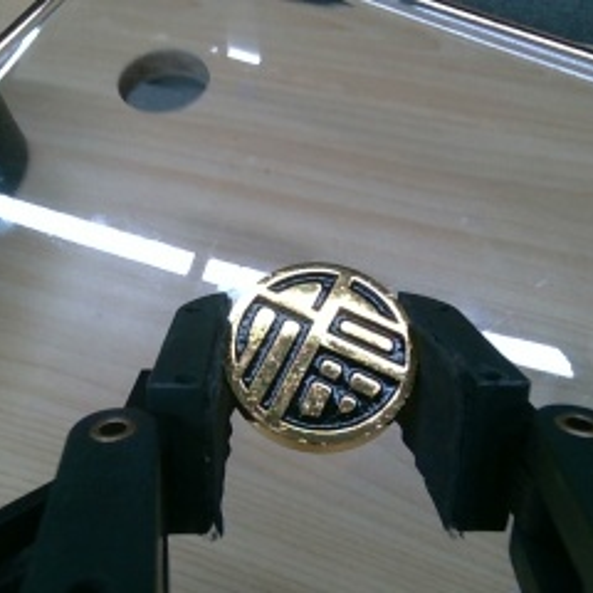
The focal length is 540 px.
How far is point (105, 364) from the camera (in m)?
0.218
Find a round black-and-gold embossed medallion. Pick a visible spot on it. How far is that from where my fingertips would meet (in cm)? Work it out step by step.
Where the fingertips would meet: pixel (308, 327), depth ≈ 11.2 cm
Round black-and-gold embossed medallion: pixel (319, 344), depth ≈ 9.0 cm
Forward = object depth - fingertip depth = 9.0 - 11.2 = -2.2 cm
Right of the fingertips ≈ 0.0 cm
Down from the fingertips ≈ 0.2 cm
Total distance = √(forward² + right² + down²) = √((-2.2)² + 0.0² + 0.2²) = 2.2 cm
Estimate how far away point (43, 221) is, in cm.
25.2
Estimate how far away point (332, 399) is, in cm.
8.7
